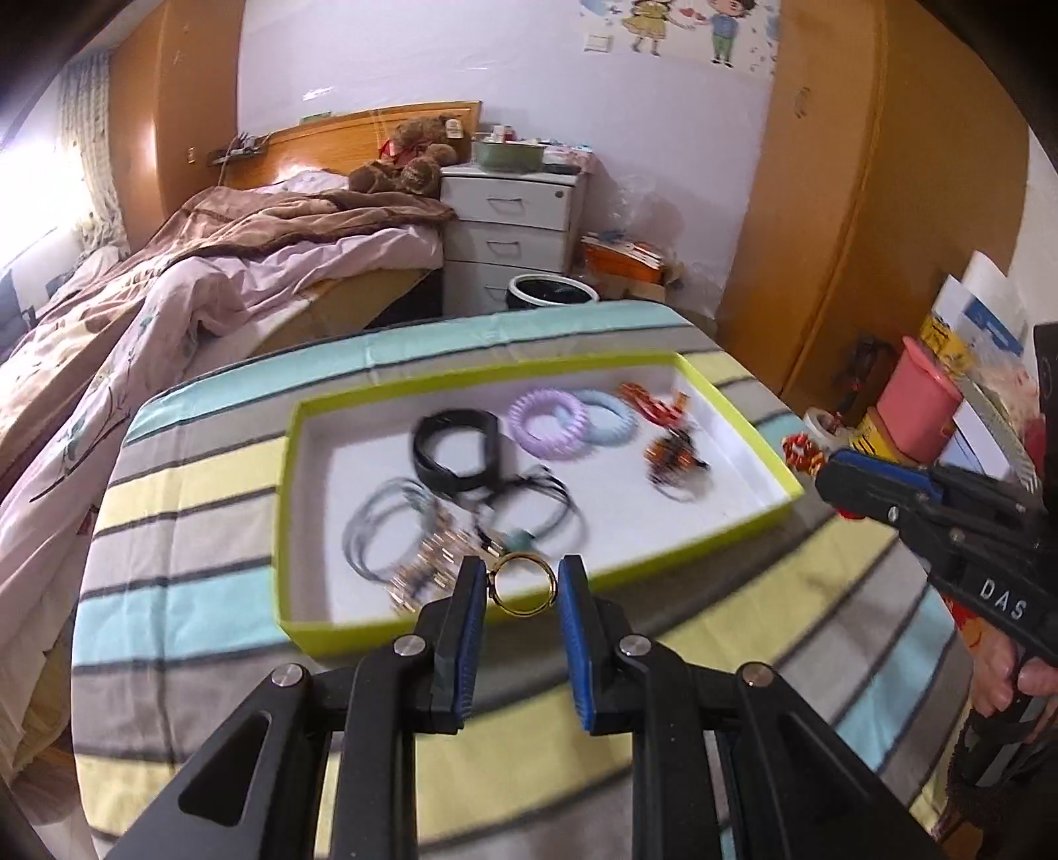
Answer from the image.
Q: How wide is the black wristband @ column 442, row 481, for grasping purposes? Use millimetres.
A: Around 49 mm across.
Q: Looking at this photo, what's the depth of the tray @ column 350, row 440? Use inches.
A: 9.7 in.
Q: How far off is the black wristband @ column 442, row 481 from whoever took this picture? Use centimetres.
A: Somewhere near 21.3 cm.
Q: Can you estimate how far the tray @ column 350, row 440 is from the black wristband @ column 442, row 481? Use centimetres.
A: Approximately 8.0 cm.
